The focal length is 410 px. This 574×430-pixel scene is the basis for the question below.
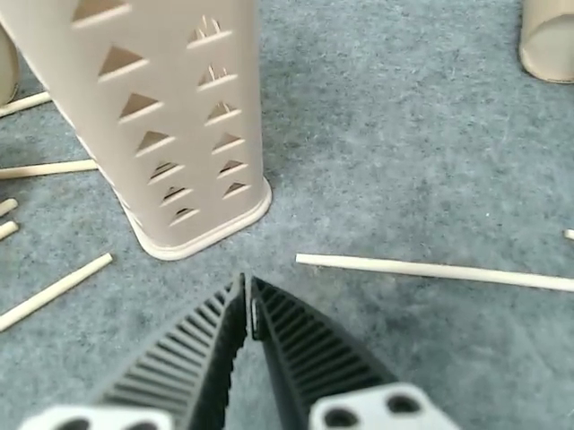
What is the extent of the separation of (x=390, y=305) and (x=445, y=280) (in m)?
0.027

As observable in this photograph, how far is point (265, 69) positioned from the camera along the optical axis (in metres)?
0.241

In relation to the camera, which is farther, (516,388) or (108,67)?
(516,388)

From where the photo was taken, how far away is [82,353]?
16.9cm

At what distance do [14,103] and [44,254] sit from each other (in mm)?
108

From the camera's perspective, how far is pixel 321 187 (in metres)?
0.203

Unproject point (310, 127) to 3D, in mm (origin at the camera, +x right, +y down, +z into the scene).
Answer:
(17, -46, 220)

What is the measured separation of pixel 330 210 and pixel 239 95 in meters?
0.085

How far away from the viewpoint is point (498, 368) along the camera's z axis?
166 millimetres

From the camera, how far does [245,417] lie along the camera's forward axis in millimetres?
160

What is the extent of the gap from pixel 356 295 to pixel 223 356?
0.299 ft

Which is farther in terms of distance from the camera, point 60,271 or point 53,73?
point 60,271

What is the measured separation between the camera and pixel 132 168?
13.4cm

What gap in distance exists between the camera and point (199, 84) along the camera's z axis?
12.1 cm

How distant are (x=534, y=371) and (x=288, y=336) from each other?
127 millimetres

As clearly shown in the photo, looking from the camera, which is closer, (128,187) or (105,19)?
(105,19)

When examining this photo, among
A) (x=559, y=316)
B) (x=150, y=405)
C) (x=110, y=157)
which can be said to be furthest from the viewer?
(x=559, y=316)

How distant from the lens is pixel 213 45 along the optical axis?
0.112 meters

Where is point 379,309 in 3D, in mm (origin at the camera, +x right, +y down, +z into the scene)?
(43, 42, 175)

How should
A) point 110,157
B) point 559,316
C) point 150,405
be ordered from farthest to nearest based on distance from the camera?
point 559,316 → point 110,157 → point 150,405

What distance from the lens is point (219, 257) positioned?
187 mm

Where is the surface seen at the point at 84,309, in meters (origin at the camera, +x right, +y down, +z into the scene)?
(-0.083, 0.042, 0.176)

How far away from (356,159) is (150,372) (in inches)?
6.04
